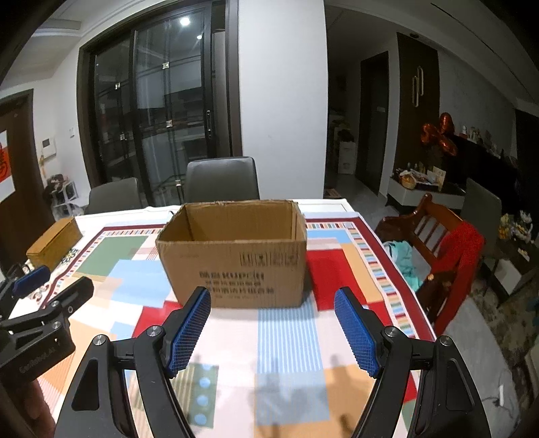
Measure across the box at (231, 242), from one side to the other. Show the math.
True size ≈ 20.3 cm
Edge pixels: (230, 201), (233, 307)
Size in pixels = √((233 − 230)² + (307 − 201)²) = 106 px
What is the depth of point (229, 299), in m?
0.342
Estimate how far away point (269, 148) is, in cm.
136.1
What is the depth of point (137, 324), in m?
0.313
